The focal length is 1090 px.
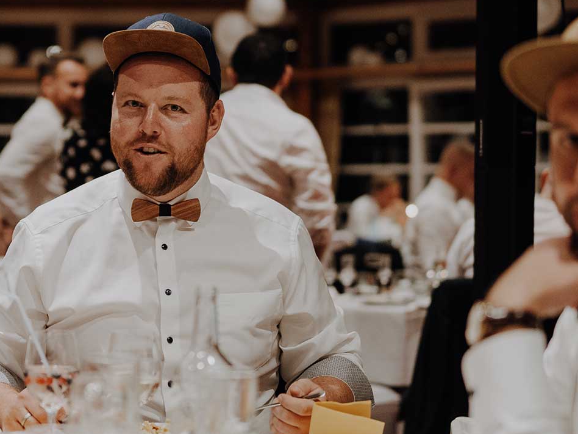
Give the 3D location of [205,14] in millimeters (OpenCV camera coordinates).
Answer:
(-898, -2167, 11662)

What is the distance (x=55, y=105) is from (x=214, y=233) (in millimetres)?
3845

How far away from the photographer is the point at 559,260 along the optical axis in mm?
1434

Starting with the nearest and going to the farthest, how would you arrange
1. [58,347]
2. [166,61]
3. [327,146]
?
[58,347], [166,61], [327,146]

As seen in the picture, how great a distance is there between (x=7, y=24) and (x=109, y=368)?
1065cm

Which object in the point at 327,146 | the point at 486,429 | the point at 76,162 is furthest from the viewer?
the point at 327,146

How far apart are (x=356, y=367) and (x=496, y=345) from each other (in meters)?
1.21

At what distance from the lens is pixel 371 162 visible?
38.5ft

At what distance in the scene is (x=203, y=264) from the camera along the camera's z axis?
104 inches

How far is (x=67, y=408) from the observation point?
165cm

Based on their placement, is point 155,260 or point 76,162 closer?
point 155,260

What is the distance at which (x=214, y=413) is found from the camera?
1.44 metres

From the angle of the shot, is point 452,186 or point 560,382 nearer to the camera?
point 560,382

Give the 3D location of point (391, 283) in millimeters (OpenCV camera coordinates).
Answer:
(561, 369, 6140)

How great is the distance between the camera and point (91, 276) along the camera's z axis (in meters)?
2.56

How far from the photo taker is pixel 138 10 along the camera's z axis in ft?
38.2

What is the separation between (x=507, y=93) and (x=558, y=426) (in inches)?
69.4

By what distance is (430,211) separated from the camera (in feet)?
27.0

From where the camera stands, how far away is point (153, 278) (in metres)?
2.60

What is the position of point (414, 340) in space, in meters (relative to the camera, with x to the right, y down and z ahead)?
(0.61, 0.60, 5.40)

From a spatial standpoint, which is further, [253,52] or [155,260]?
[253,52]

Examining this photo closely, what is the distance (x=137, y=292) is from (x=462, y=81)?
899 centimetres

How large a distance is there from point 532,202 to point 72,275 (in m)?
1.29
